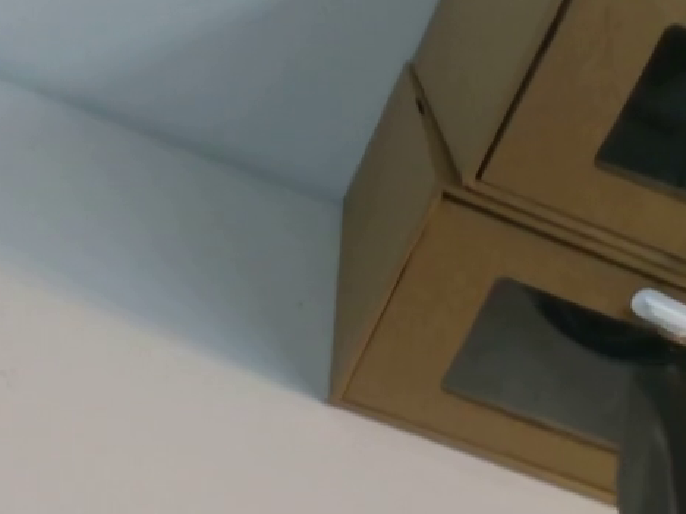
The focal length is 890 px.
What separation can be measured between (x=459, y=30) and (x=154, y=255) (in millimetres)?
244

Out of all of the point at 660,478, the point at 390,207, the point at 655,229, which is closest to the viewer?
the point at 660,478

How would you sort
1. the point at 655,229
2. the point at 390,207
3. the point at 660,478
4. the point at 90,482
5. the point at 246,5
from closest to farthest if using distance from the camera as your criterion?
the point at 660,478, the point at 90,482, the point at 655,229, the point at 390,207, the point at 246,5

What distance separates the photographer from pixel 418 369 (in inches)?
18.54

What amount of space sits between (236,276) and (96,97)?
0.843 ft

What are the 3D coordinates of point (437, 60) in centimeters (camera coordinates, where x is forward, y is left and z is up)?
(61.0, -6.5, 13.5)

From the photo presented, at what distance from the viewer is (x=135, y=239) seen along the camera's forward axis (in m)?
0.579

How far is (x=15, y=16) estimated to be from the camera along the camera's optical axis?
0.719 meters

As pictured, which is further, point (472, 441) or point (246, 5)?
point (246, 5)

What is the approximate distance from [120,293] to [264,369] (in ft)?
0.309

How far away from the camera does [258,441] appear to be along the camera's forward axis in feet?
1.413

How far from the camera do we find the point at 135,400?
426 mm

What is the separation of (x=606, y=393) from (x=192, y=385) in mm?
215

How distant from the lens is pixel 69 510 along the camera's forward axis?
1.148 ft

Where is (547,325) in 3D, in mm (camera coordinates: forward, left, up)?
(456, -105, -35)

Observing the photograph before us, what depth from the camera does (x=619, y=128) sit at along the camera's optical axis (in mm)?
410

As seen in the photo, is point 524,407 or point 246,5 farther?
point 246,5

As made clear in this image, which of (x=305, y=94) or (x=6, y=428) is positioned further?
(x=305, y=94)

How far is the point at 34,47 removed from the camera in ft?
2.394

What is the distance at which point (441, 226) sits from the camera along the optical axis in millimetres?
440

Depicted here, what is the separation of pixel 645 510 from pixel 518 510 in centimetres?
37.1

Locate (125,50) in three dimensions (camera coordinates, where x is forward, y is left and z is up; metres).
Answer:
(0.728, 0.176, 0.168)

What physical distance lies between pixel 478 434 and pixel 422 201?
133 mm
